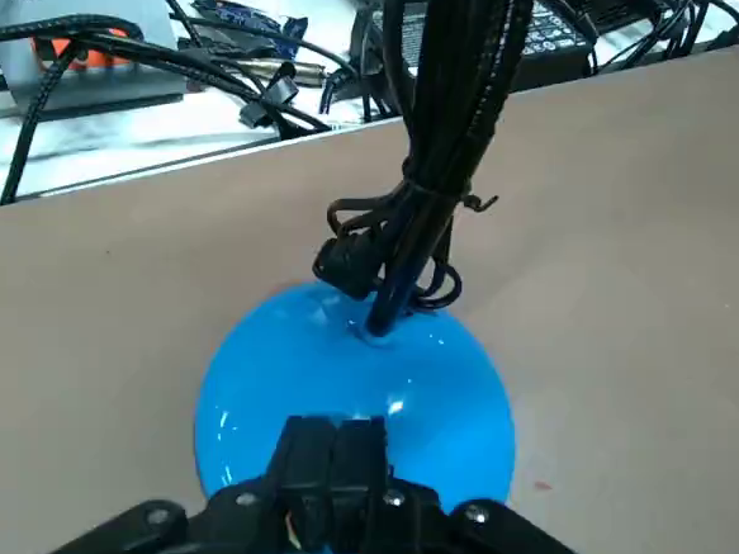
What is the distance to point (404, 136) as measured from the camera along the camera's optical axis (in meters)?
0.330

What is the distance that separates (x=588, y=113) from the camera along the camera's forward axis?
0.391 m

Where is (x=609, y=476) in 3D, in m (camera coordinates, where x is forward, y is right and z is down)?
(0.228, 0.113, 0.094)

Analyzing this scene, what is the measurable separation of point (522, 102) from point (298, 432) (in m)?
0.335

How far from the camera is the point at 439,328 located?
0.789 feet

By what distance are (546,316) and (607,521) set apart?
0.345 feet

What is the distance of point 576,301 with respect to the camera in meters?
0.283

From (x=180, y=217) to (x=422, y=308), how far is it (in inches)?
5.39

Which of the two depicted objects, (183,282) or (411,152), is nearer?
(411,152)

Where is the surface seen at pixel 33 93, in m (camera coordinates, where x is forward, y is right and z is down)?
(0.271, -0.186, -0.102)

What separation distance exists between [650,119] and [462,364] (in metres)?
0.306

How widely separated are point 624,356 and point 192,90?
1.024 feet

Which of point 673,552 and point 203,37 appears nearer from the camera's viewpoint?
point 673,552

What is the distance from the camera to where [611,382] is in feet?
0.845

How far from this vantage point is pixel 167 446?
0.197m

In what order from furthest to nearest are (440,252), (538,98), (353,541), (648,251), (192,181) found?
1. (538,98)
2. (648,251)
3. (192,181)
4. (440,252)
5. (353,541)

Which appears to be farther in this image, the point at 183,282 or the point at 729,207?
the point at 729,207

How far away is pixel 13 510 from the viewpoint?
0.572 ft

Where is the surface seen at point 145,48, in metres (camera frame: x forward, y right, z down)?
(0.242, -0.111, -0.112)

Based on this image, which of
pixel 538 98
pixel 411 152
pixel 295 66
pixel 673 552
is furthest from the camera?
pixel 538 98

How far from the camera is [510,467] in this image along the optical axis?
0.689ft

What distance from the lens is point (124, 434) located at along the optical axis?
19.6 cm

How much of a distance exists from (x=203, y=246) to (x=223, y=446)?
10.6cm
